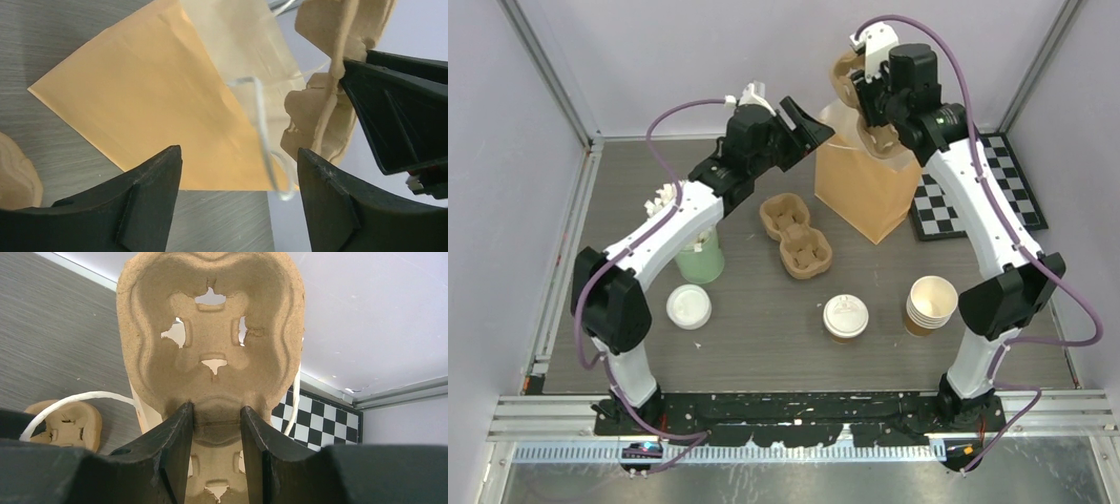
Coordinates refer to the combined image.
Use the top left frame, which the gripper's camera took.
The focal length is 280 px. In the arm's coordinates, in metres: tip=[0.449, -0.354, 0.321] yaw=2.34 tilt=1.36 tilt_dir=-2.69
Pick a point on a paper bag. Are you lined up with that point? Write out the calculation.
Paper bag: at (145, 111)
Where the gripper would land if it went straight down: (24, 181)
Error right in the image ≈ 0.034 m
Error up in the image ≈ 0.061 m
Image right, in the arm's axes = (cos(yaw), sin(yaw)) = (cos(2.34), sin(2.34)) = (-0.696, 0.718)
Image up, in the arm's axes = (-sin(yaw), cos(yaw)) = (-0.718, -0.696)
Move = error right × image right + error up × image up = 0.034 × (-0.696, 0.718) + 0.061 × (-0.718, -0.696) = (-0.067, -0.018) m
Goal = tip + move = (0.449, -0.354) + (-0.067, -0.018) = (0.382, -0.372) m
Length of the move = √((-0.067)² + (-0.018)²) = 0.069 m
Lined up (within 0.02 m)? 0.069 ≥ 0.02, so no
